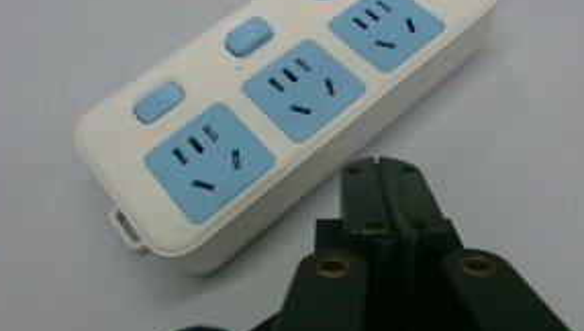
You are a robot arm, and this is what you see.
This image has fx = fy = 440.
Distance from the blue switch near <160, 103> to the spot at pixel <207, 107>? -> That's roughly 1.8 centimeters.
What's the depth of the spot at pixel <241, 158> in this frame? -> 15.2 centimeters.
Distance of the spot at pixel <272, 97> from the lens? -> I'd say 16.1 centimeters.
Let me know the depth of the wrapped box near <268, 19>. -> I don't see the wrapped box anywhere in the frame.
